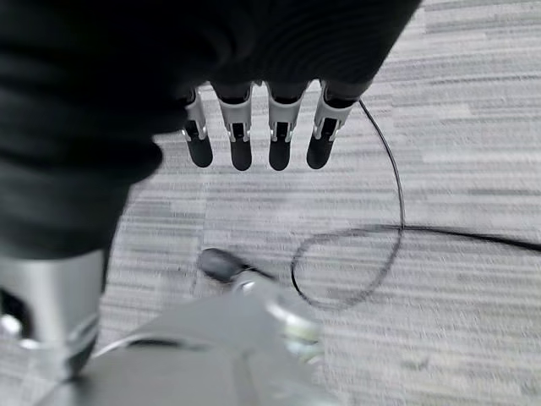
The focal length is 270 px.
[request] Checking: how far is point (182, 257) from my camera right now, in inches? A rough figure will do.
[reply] The camera is 26 inches from point (182, 257).
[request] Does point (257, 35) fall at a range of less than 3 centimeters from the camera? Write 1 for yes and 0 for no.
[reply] 0
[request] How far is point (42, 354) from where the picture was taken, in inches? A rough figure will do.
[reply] It's roughly 5 inches from the lens.
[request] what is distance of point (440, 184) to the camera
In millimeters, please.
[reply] It's roughly 553 millimeters from the lens.
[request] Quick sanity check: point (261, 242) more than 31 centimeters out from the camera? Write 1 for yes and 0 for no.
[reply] 1
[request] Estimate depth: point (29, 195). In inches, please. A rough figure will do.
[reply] That's 3 inches.
